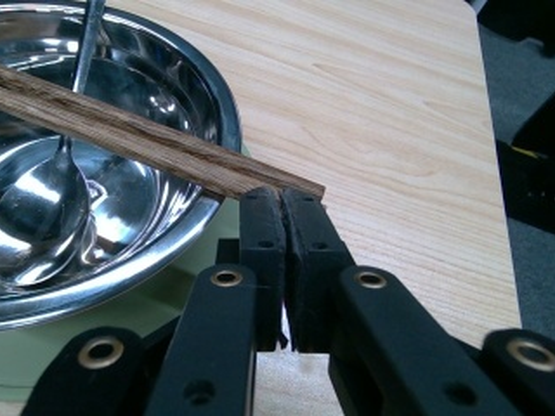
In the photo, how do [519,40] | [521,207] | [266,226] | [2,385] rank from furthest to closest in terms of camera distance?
[519,40]
[521,207]
[2,385]
[266,226]

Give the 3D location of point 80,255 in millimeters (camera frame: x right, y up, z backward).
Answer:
(-73, -18, -134)

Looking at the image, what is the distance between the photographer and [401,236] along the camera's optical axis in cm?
18.7

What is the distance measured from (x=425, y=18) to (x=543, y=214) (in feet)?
3.345

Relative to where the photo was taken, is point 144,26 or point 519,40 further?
point 519,40

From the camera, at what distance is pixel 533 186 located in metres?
1.161

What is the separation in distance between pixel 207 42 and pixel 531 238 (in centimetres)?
113.5

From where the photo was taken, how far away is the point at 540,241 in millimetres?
1084

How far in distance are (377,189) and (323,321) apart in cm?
13.3

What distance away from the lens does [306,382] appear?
140 mm

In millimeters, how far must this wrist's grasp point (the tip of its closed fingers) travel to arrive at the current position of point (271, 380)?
61

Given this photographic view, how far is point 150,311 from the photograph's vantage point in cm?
13.5

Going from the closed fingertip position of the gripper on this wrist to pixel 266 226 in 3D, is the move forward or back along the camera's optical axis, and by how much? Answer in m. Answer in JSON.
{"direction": "back", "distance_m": 0.027}

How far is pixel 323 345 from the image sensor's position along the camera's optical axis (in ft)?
0.264

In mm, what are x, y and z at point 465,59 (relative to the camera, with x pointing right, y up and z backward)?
(142, 113, -297)

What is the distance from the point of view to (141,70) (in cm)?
15.6

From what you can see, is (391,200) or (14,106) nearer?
(14,106)

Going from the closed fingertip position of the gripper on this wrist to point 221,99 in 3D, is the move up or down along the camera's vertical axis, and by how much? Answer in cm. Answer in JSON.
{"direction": "up", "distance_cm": 4.6}

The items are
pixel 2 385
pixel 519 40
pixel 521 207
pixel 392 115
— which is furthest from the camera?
pixel 519 40

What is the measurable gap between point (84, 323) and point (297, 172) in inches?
4.68

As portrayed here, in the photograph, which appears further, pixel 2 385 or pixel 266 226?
pixel 2 385

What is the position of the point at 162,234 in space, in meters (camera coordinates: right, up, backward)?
(-0.032, -0.007, -0.103)

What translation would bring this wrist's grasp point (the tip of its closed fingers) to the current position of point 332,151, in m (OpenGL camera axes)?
(0.030, 0.037, -0.096)

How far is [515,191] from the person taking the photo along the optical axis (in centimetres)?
113.7

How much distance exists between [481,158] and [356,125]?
7.8cm

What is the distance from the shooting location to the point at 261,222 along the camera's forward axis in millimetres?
87

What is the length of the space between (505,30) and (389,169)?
1850mm
